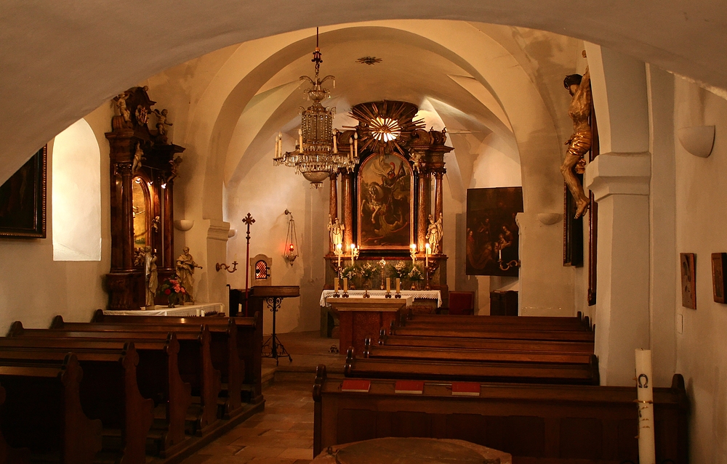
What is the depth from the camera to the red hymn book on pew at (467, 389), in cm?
380.9
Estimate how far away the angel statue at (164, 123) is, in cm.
876.6
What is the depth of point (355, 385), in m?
3.93
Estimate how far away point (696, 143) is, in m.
3.03
